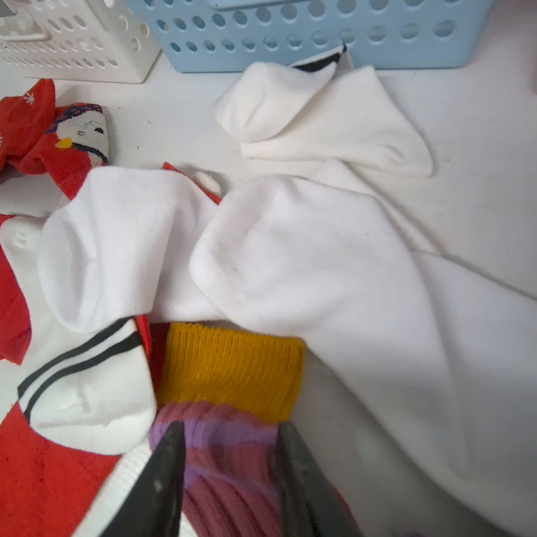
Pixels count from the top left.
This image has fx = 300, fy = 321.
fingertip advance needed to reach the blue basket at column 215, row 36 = 17 cm
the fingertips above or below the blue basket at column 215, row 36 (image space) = below
